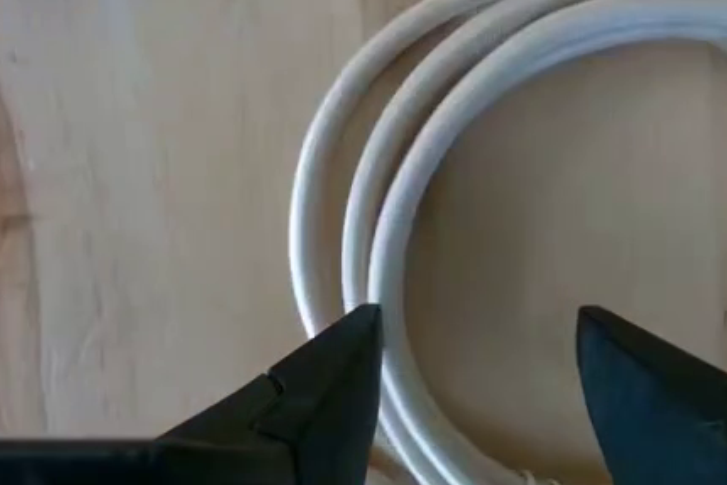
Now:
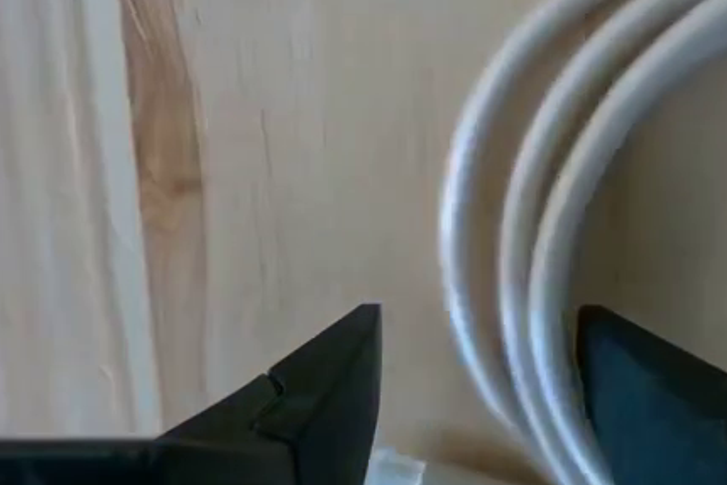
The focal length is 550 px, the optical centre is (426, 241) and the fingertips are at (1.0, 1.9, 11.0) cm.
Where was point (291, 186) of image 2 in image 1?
[123, 220]
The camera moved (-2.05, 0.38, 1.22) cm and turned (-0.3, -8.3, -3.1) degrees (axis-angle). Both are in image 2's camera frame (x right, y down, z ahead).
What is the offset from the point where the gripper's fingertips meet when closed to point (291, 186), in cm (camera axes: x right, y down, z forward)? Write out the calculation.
Match in image 1: (123, 220)
Lens distortion: small
Without the rotation = (123, 220) rotated by (0.3, 8.3, 3.1) degrees = (221, 205)
Disparity in x = 221 - 291 = -70 px
Pixels from centre = 221 - 426 = -205 px
Depth = (focal length * move right - pixels from centre * move ahead) / disparity = (550 * (-2.05) - (-205) * 1.22) / (-70) = (-1127.5 - (-250.1)) / (-70) = -877.4 / (-70) = 12.5 cm
Right of the camera = (x - centre x) * depth / focal length = (291 - 426) * 12.5 / 550 = -3.1 cm
Down from the camera = (y - centre y) * depth / focal length = (186 - 241) * 12.5 / 550 = -1.2 cm
From the fingertips = (right, down, depth) - fingertips = (-3.1, -1.2, 12.5) - (1.0, 1.9, 11.0) = (-4.1, -3.1, 1.5) cm
Between the fingers? no
